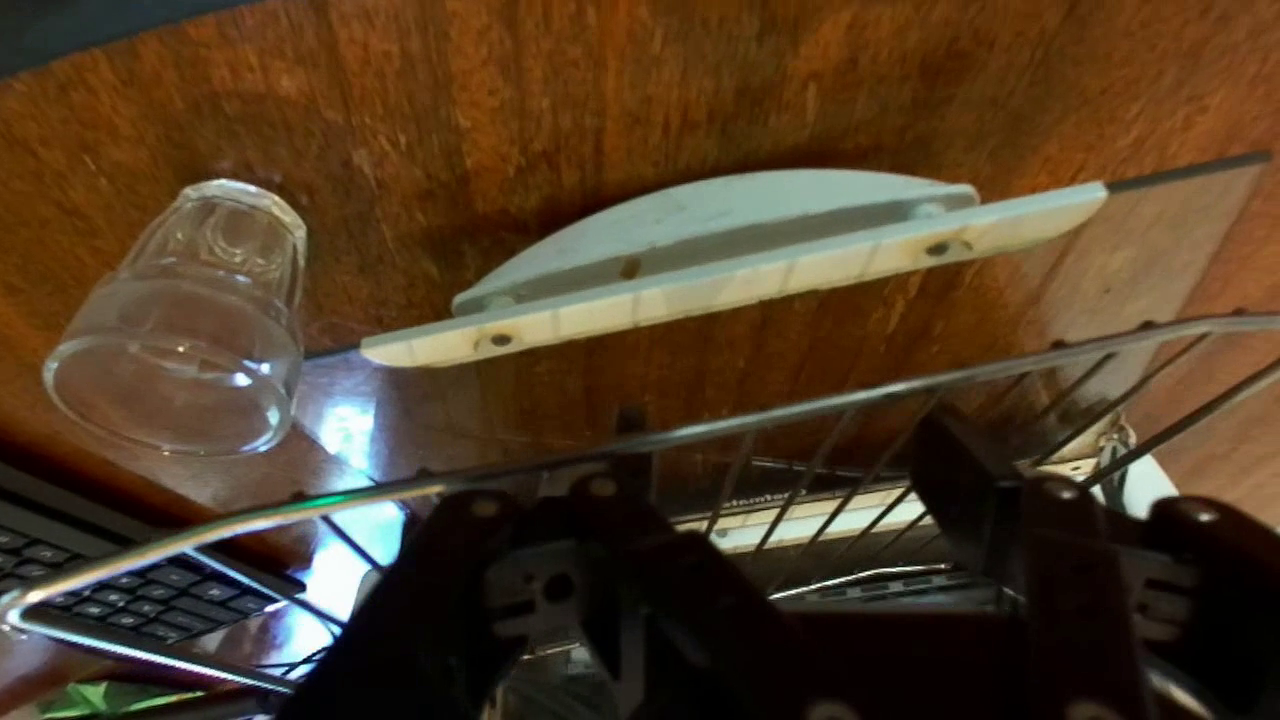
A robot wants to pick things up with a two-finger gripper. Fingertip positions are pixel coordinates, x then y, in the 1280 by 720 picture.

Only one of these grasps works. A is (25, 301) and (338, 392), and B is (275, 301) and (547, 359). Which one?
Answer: A

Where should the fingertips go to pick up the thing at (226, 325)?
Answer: [[38, 264], [349, 361]]

